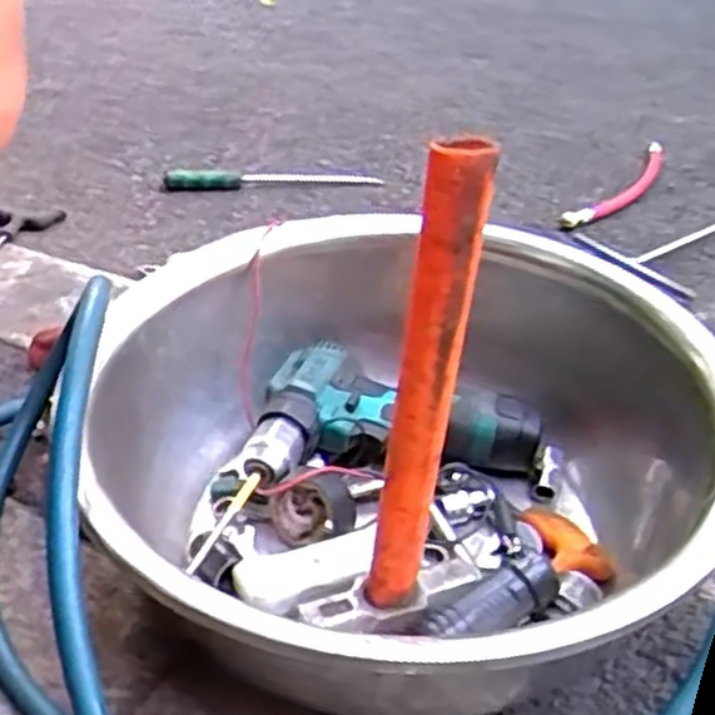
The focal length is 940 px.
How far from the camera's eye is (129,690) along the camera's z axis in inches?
22.14

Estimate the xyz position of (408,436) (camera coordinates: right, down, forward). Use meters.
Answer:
(0.027, 0.041, 0.494)

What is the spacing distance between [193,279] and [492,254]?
0.23 metres

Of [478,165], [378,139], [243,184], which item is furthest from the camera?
[378,139]

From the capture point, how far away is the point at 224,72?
5.049ft

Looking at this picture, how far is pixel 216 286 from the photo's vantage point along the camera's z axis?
2.340 ft

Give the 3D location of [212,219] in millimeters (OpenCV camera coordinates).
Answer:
(-167, -158, 1084)

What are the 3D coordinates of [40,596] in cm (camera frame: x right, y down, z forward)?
(-20.3, 15.3, 59.6)

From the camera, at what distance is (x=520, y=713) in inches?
22.09

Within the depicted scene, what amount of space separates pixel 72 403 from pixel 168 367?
20.6 cm

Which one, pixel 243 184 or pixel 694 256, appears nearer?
pixel 694 256

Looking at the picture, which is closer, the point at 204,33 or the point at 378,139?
the point at 378,139

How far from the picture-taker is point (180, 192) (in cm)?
113.1

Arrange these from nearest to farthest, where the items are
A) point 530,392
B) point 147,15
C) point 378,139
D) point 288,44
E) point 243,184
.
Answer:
1. point 530,392
2. point 243,184
3. point 378,139
4. point 288,44
5. point 147,15

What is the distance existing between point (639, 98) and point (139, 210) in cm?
75.5

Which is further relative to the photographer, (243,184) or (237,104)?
(237,104)

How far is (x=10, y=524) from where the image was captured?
2.138 feet

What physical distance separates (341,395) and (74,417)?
10.15 inches

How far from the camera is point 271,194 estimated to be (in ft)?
3.75

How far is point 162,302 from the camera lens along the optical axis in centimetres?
66.8

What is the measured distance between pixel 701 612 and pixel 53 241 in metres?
0.75

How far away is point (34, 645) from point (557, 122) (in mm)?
1127

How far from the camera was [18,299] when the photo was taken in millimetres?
918
